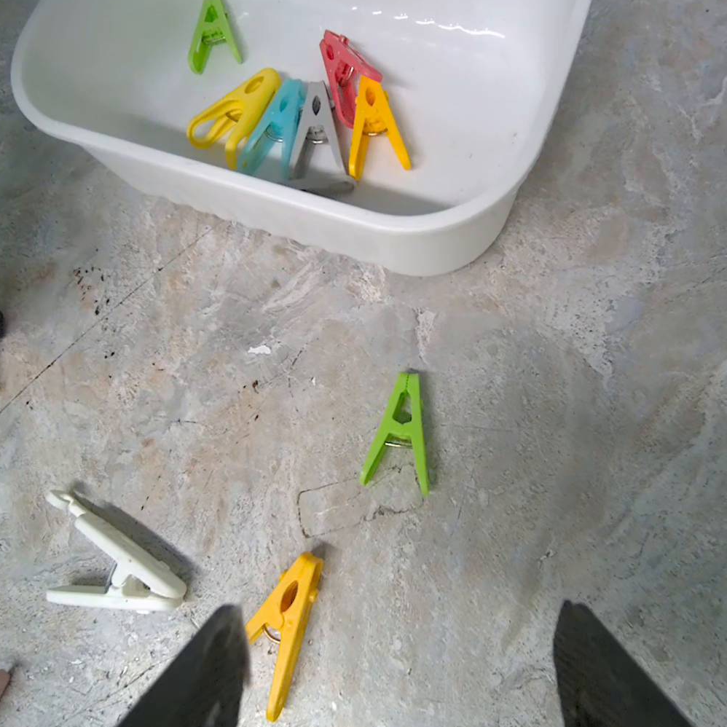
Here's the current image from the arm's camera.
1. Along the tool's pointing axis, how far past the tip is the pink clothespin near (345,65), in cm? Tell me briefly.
Close to 24 centimeters.
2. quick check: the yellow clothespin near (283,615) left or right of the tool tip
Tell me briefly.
The answer is left.
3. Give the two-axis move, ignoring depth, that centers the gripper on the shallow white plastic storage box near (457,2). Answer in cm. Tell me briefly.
Roughly 3 centimeters right and 13 centimeters up.
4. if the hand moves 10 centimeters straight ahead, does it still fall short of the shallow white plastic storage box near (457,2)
Yep
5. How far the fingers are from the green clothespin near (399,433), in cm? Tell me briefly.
The green clothespin near (399,433) is 12 centimeters away.
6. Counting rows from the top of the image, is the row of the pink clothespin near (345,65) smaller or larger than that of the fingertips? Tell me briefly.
The row number is smaller for the pink clothespin near (345,65).
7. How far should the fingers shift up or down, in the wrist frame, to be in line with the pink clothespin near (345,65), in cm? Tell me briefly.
10 centimeters up.
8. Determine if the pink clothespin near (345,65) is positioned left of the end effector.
Yep
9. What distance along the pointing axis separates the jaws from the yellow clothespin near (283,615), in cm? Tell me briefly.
It's 7 centimeters.
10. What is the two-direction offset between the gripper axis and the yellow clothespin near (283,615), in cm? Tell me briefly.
The gripper should go 4 centimeters left and 8 centimeters down.
